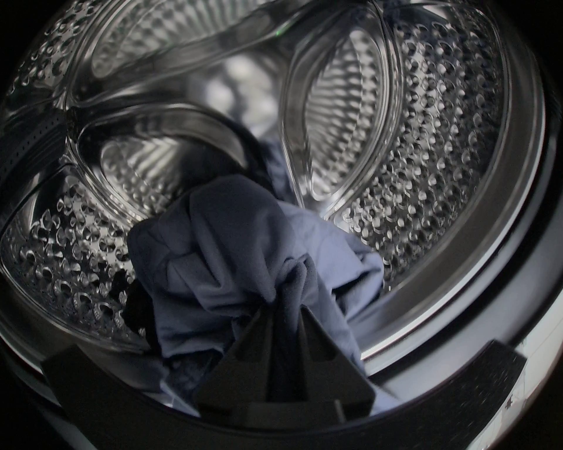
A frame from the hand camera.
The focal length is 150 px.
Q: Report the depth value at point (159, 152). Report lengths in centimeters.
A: 14.8 cm
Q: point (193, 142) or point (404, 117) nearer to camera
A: Point (193, 142)
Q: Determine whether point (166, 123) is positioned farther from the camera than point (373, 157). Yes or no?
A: No
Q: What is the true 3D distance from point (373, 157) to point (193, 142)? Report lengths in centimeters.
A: 29.3 cm
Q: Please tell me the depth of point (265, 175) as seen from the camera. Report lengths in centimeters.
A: 20.4 cm
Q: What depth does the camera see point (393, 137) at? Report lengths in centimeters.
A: 21.5 cm
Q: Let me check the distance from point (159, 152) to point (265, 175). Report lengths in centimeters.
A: 14.3 cm
